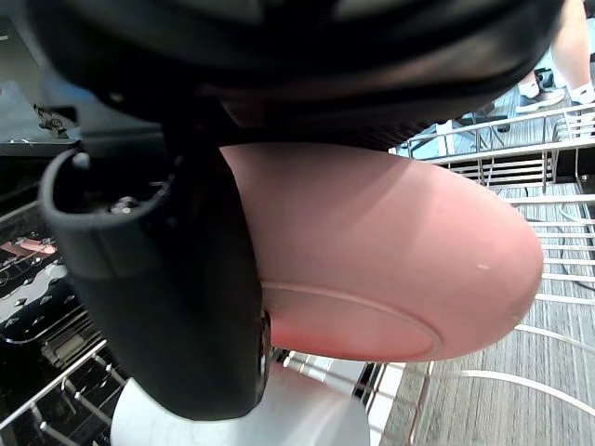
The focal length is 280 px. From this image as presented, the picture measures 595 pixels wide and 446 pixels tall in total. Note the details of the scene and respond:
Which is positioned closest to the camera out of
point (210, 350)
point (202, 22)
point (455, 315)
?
point (202, 22)

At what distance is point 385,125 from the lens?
0.203 feet

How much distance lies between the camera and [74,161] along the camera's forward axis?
0.157ft

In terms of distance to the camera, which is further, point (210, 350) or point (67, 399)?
point (67, 399)

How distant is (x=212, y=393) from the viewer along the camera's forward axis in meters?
0.072

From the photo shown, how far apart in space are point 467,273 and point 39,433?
24.6cm

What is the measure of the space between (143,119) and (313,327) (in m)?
0.086

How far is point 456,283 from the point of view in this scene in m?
0.083

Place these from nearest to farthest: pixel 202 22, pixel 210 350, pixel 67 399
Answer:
1. pixel 202 22
2. pixel 210 350
3. pixel 67 399

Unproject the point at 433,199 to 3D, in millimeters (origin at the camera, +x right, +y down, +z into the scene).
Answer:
(37, -8, 79)

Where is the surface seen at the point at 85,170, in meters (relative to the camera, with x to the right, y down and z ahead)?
(-0.038, -0.010, 0.049)

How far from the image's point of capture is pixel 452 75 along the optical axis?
47 millimetres

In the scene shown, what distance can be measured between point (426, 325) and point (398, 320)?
1.0cm

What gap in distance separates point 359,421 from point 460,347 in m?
0.074

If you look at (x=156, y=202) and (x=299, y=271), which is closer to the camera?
(x=156, y=202)

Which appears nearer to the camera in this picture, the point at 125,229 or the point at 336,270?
the point at 125,229

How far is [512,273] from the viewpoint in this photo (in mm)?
85

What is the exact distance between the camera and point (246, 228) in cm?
7.1

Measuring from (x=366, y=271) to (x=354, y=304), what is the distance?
0.040ft

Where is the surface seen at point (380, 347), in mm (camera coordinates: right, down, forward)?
(33, 50, 117)

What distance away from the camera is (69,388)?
0.596ft

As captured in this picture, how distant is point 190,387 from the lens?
2.72 inches

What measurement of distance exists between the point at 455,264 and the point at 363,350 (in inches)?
2.48
